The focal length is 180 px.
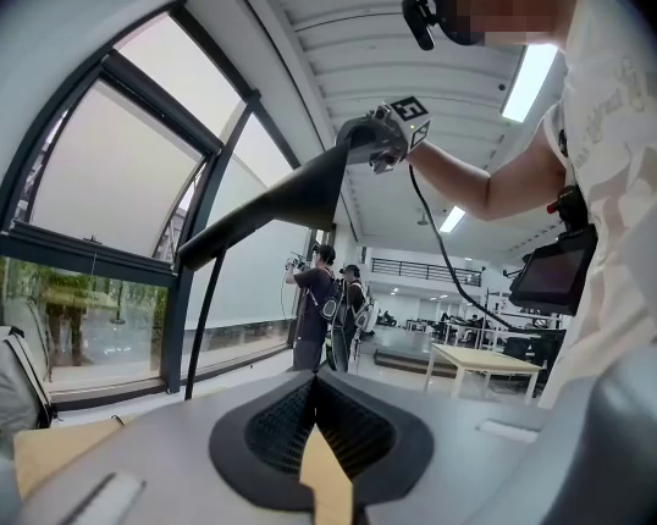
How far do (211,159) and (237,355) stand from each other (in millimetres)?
1554

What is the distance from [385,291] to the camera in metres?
4.21

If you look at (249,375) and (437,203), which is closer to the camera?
(249,375)

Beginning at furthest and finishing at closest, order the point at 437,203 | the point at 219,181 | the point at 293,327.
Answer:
the point at 437,203 > the point at 293,327 > the point at 219,181

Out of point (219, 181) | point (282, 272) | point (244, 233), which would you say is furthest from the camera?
point (282, 272)

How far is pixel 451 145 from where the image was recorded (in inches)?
65.23

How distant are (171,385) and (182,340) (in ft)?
0.92

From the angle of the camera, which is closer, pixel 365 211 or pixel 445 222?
pixel 445 222

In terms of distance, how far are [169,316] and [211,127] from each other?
1.23 m

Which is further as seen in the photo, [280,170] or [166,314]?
[280,170]

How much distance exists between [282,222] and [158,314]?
1434 millimetres

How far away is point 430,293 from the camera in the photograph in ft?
13.22

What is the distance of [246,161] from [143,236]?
0.95 metres

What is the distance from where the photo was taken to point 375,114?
297mm

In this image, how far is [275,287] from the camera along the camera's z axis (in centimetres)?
186.8

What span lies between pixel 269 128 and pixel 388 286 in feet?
12.55

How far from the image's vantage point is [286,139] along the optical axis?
171.1 centimetres

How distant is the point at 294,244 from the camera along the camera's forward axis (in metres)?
2.21

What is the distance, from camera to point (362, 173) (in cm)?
248.6

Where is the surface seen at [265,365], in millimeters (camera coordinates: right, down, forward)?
(-583, 968, 1506)

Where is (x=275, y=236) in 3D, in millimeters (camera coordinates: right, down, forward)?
(-532, -272, 1809)

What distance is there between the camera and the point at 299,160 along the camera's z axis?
6.633 feet

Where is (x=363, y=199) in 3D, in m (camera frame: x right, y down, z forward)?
(0.598, -1.077, 3.093)
